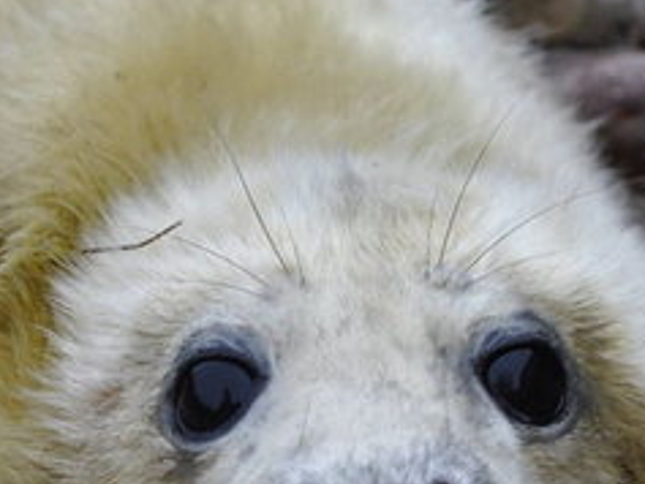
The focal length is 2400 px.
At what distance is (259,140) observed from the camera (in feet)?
11.3

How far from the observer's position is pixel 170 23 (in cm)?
361

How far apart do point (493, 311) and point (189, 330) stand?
0.39 meters

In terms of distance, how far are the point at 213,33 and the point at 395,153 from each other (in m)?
0.34

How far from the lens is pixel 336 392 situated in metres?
2.80

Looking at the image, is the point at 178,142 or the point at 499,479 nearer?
the point at 499,479

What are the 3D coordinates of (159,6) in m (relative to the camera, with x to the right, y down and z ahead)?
(-0.25, -0.36, 3.66)

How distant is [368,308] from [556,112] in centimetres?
148

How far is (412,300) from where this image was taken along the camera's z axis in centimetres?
300

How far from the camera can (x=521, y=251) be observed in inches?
128

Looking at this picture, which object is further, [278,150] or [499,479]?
[278,150]

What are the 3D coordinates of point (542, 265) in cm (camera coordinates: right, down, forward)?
(30, 3, 323)

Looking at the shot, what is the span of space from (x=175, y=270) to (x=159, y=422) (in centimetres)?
25

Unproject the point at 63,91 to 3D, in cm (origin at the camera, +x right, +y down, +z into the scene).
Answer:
(-38, -22, 351)

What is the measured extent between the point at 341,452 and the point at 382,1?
5.14 feet

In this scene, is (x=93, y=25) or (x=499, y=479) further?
(x=93, y=25)

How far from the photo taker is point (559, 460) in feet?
9.92

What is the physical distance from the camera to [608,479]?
3141mm

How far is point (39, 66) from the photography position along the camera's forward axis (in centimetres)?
359

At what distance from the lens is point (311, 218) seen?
3.19 metres

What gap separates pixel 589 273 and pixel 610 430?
26 centimetres
